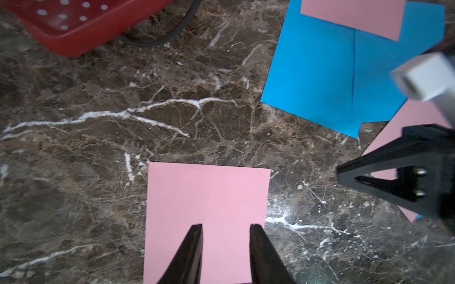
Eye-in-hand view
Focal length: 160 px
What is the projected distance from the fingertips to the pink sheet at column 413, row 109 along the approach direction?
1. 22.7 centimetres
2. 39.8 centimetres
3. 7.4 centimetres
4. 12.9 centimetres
1.
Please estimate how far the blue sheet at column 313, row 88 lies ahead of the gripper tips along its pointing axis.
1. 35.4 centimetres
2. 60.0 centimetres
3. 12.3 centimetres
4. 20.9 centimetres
4.
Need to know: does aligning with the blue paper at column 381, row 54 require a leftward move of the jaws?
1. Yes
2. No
2.
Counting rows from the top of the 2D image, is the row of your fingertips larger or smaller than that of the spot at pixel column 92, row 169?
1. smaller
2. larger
2.
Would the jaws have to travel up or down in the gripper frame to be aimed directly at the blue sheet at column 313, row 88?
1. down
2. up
2.
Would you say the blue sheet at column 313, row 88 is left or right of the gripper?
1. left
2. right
2.
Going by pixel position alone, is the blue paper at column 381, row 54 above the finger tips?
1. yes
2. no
1.
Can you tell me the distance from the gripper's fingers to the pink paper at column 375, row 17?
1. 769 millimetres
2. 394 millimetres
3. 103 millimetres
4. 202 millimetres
2.
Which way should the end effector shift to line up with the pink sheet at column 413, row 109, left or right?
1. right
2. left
1.
